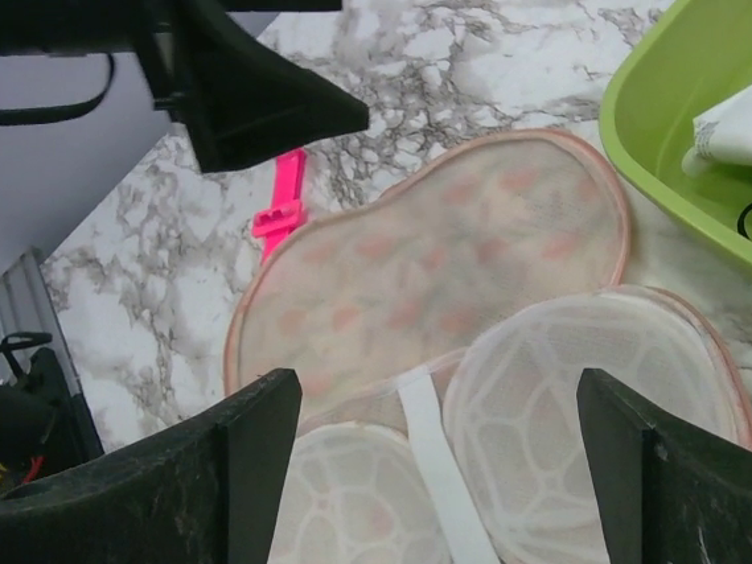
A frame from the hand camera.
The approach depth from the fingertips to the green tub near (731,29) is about 26 cm.
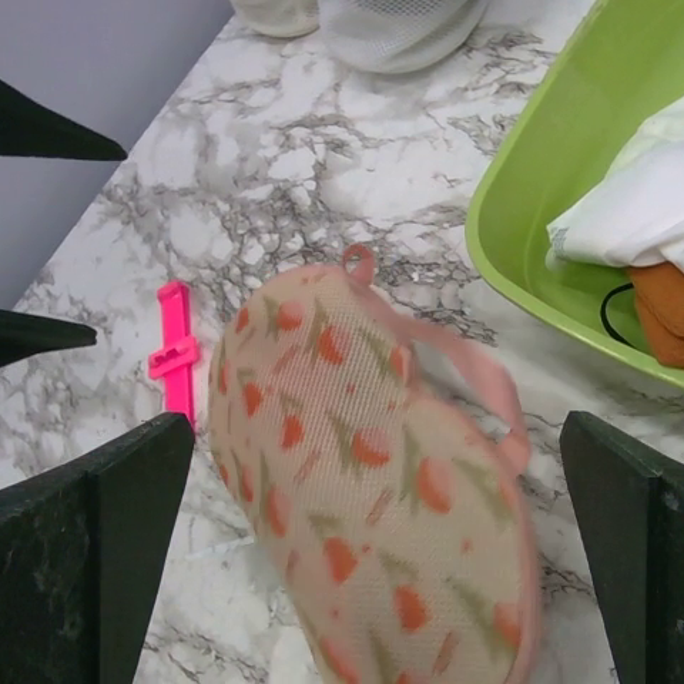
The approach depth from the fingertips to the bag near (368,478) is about 7 cm.
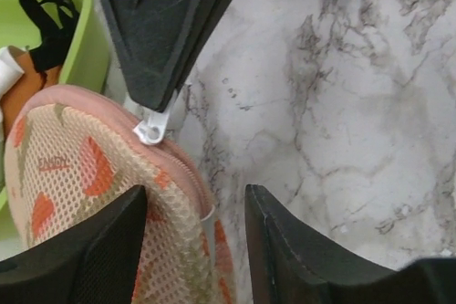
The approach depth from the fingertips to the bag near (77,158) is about 2 cm.
